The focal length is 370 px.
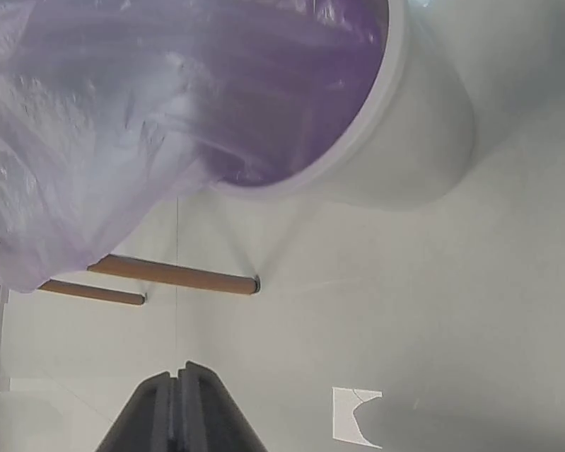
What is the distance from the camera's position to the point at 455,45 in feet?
1.30

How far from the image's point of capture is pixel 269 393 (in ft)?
1.70

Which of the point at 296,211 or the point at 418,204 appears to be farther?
the point at 296,211

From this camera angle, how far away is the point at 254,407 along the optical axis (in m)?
0.53

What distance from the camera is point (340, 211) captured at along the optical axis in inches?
19.31

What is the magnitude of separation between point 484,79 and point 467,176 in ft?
0.35

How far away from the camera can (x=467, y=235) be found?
14.80 inches

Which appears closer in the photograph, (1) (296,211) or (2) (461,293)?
(2) (461,293)

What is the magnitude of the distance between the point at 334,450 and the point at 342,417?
45mm

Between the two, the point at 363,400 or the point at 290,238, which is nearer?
the point at 363,400

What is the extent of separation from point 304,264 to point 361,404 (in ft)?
0.64

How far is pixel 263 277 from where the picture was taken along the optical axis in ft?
1.84

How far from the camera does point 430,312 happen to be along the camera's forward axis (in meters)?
0.39

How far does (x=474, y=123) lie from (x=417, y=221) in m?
0.12

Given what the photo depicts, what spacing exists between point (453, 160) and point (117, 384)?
90.2 centimetres

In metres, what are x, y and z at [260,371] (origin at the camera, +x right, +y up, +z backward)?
(-0.027, -0.216, -0.538)

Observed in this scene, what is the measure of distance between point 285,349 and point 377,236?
202mm

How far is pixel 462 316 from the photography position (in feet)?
1.21

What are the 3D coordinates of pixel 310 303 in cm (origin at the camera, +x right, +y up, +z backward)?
(3.9, -10.3, -49.8)

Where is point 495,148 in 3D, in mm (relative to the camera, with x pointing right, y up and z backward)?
(222, 73, -362)

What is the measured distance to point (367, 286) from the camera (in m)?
0.45
